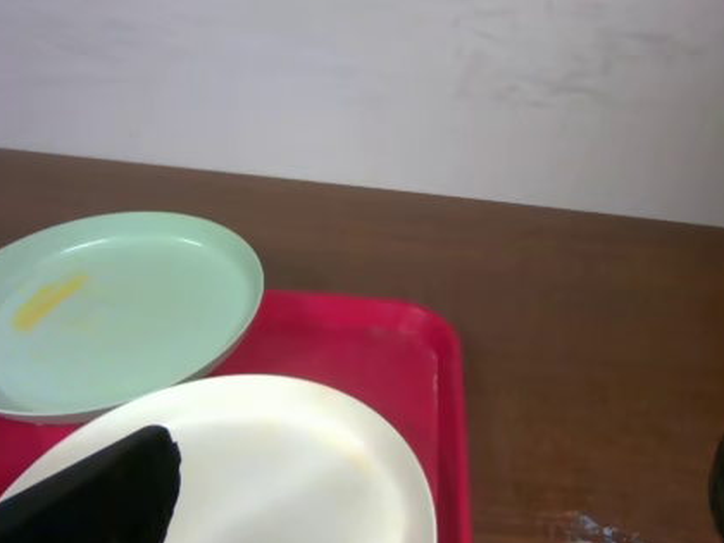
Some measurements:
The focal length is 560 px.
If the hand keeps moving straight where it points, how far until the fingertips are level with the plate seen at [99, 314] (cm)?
Approx. 23.9 centimetres.

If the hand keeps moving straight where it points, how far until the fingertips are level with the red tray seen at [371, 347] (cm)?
Approx. 24.7 centimetres.

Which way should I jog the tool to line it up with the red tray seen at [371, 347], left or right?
I'd say left.

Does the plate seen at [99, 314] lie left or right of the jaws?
Should be left.

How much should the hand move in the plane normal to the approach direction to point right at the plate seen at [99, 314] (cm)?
Move the gripper 22.5 centimetres left and 11.6 centimetres down.

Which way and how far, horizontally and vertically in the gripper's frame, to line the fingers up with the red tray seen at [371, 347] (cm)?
Shift 4.9 centimetres left and 14.5 centimetres down.

